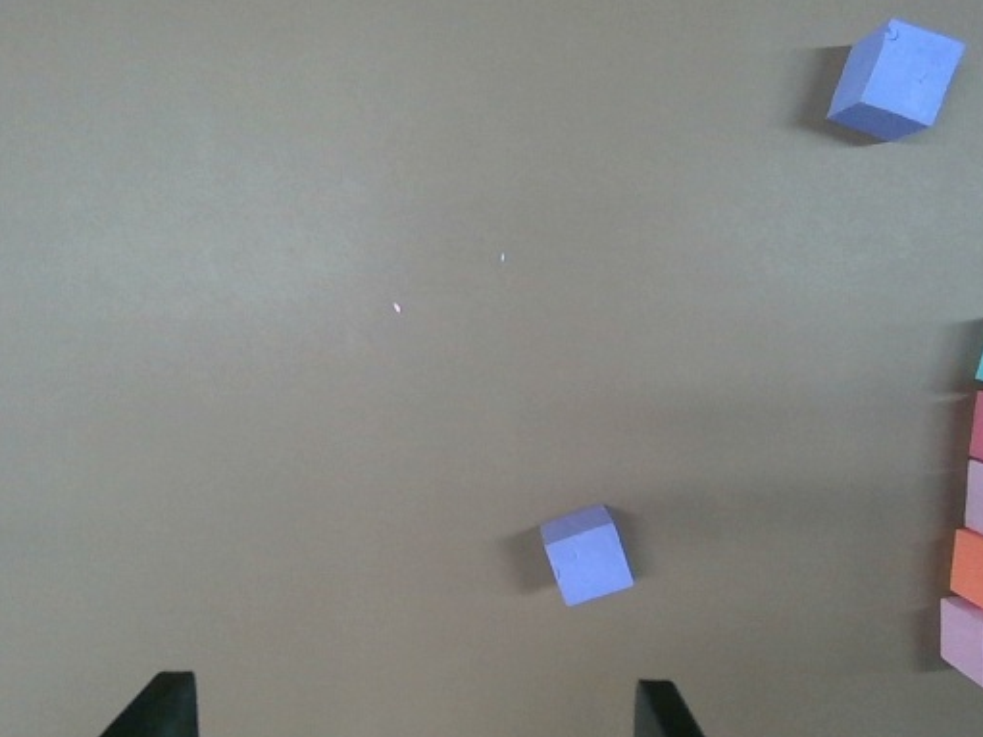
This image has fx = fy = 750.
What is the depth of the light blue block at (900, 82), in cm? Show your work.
True span ≈ 7.6 cm
Edges: (848, 63), (943, 98)
Apparent span = √((943 - 848)² + (98 - 63)²) = 101 px
Depth = focal length · true span / apparent span = 750 · 7.6 / 101 = 56.4 cm
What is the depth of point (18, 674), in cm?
70.5
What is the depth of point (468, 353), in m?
0.654
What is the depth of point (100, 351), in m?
0.655
